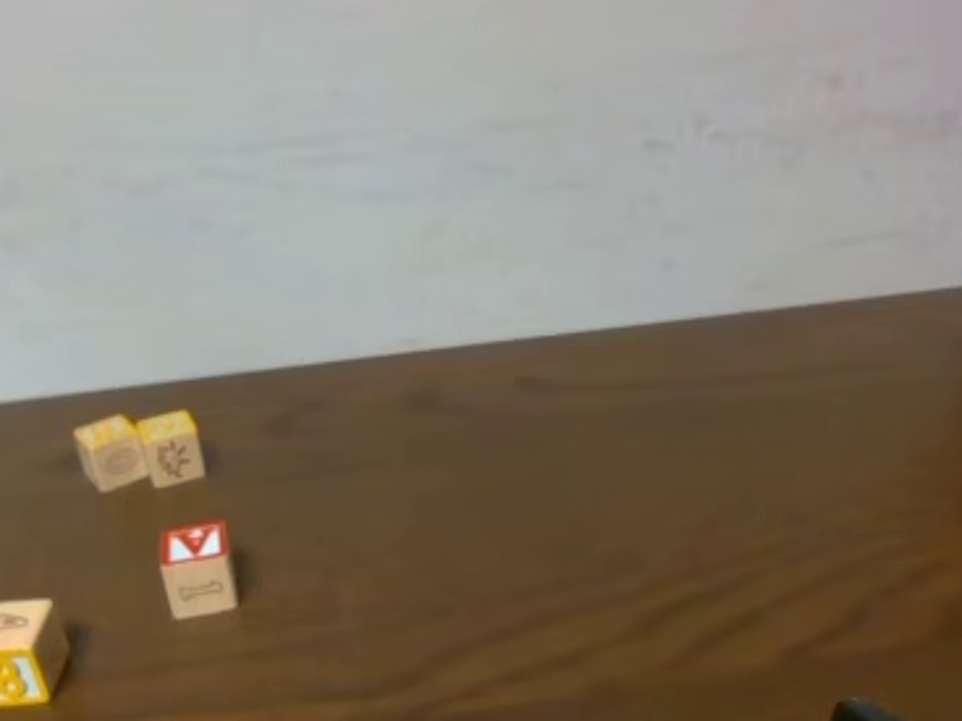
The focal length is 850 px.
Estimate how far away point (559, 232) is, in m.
0.591
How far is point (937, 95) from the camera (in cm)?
57.7
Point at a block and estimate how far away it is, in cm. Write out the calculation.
Position in the image: (11, 654)
Endpoints: (14, 601), (14, 703)
Span in pixels = 703 − 601 = 102 px
Physical span ≈ 4.1 cm
Distance = focal length × physical span / span in pixels = 850 × 4.1 / 102 = 34.2 cm
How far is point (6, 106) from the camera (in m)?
0.512
